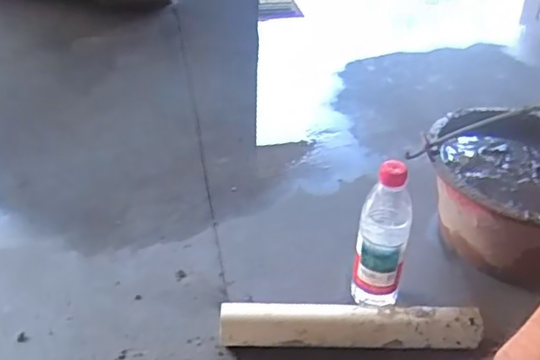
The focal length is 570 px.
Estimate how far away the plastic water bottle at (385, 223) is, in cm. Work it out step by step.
Endpoints: (395, 159), (372, 305)
Actual span: about 19.2 cm
Span in pixels = sqrt((395 - 372)^2 + (305 - 159)^2) = 148 px
Depth = focal length * actual span / span in pixels = 570 * 19.2 / 148 = 73.9 cm
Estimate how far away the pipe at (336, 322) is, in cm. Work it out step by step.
Endpoints: (219, 324), (482, 327)
Actual span: about 33.5 cm
Span in pixels = sqrt((482 - 219)^2 + (327 - 324)^2) = 263 px
Depth = focal length * actual span / span in pixels = 570 * 33.5 / 263 = 72.6 cm
